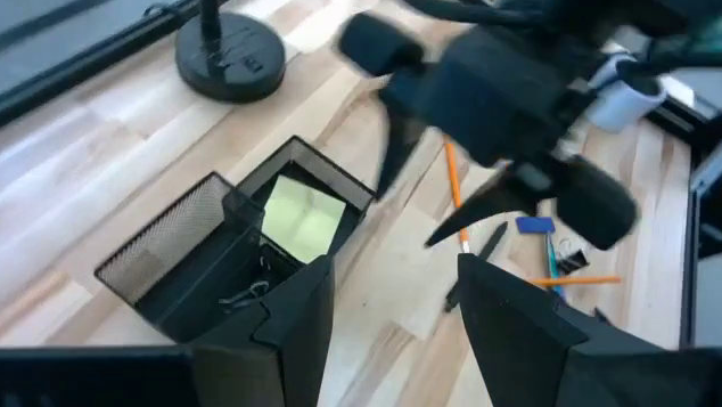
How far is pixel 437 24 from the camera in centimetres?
60.6

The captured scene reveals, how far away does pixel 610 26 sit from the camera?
16.5 cm

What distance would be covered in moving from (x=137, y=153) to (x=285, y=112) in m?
0.166

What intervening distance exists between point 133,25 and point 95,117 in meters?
0.133

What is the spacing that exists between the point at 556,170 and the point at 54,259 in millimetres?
395

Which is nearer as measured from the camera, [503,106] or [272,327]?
[272,327]

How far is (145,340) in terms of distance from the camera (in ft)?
0.998

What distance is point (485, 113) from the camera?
14.1cm

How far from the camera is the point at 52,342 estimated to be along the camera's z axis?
28.9 cm

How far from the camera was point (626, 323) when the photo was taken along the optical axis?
1.385 feet

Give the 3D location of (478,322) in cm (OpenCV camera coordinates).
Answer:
(2.9, 2.9, 9.0)

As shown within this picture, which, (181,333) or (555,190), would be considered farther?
(181,333)

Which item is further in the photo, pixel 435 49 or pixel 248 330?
pixel 435 49

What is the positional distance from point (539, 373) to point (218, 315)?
309 millimetres

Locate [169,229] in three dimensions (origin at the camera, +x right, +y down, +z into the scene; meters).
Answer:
(-0.153, 0.021, 0.293)

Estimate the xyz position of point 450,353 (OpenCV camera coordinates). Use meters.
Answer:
(0.088, 0.147, 0.358)

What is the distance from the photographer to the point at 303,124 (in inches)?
17.58

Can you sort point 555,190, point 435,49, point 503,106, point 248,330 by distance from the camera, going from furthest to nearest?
point 435,49 > point 555,190 > point 503,106 > point 248,330

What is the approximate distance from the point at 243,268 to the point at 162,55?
0.953 ft

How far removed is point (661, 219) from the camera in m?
0.519

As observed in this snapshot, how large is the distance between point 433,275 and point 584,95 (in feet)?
0.840

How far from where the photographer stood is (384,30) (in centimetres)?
20.9

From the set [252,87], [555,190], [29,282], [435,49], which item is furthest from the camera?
[435,49]
